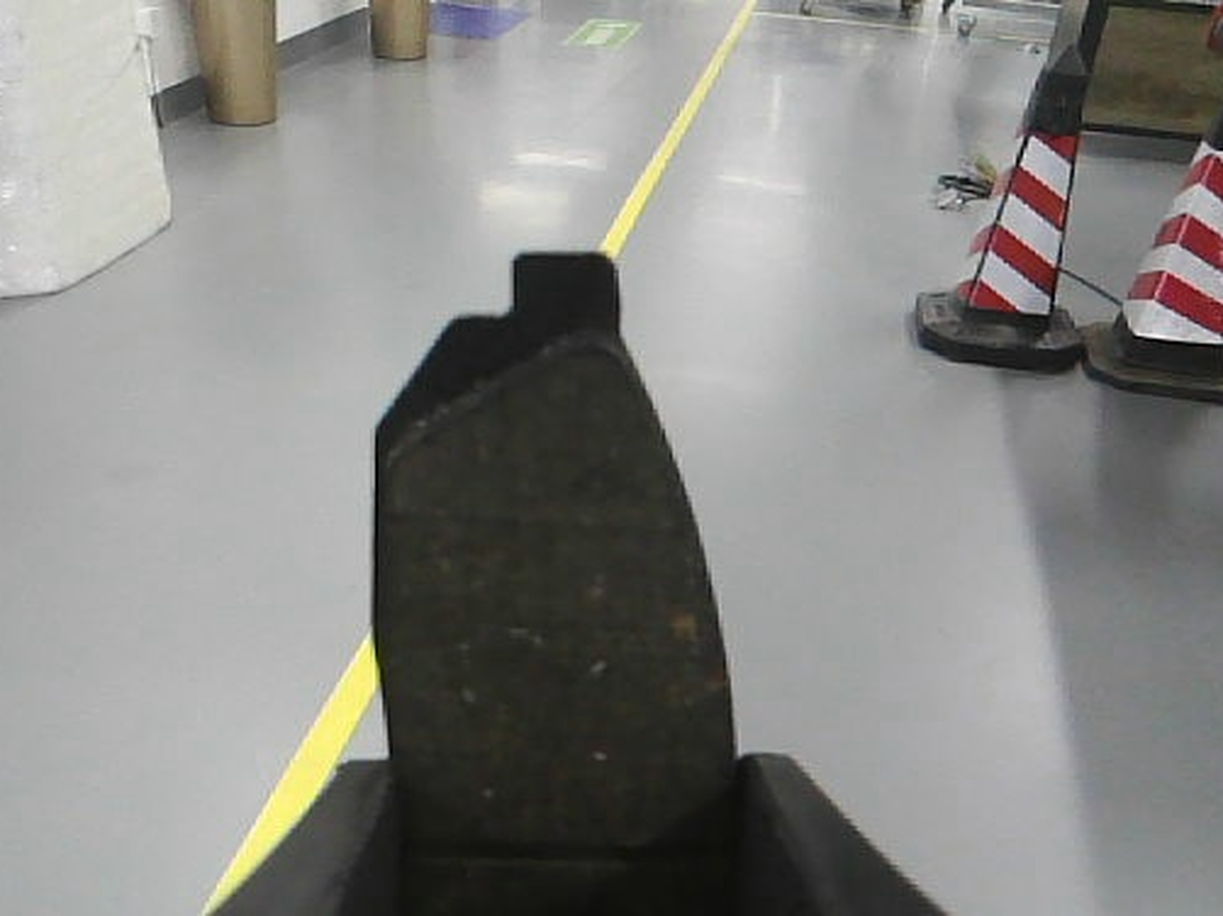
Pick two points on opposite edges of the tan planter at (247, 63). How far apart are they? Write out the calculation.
Physical size: about 25.1 cm
Edge pixels: (200, 63), (276, 63)
Apparent size = 276 - 200 = 76 px
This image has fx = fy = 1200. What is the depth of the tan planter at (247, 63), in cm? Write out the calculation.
Distance = focal length * physical size / apparent size = 1200 * 25.1 / 76 = 396.3 cm
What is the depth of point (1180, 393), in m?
2.680
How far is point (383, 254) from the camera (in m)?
3.201
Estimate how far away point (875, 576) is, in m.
2.021
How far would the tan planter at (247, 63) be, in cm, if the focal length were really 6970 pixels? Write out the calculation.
Distance = focal length * physical size / apparent size = 6970 * 25.1 / 76 = 2301.9 cm
